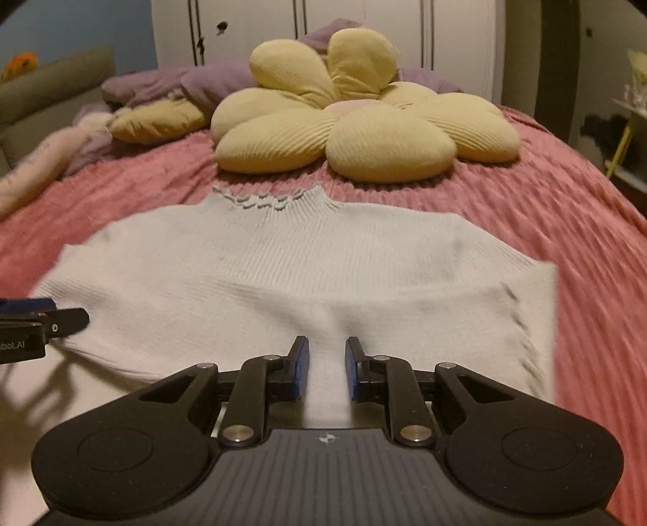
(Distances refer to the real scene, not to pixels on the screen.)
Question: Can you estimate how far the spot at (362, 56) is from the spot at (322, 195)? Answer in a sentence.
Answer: Going straight from the spot at (322, 195) to the spot at (362, 56) covers 0.40 metres.

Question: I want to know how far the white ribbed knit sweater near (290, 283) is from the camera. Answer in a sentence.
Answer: The white ribbed knit sweater near (290, 283) has a depth from the camera of 0.19 metres.

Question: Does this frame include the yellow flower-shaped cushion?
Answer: Yes.

